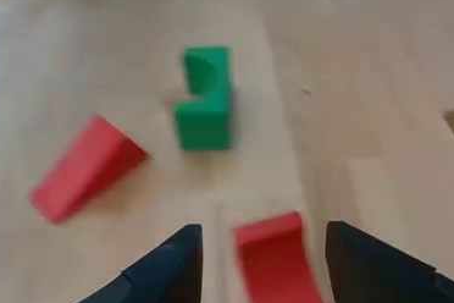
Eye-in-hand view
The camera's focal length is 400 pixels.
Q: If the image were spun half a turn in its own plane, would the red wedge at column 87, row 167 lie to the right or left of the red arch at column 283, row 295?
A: Right
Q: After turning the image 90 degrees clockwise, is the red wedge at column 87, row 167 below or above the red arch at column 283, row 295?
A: Above
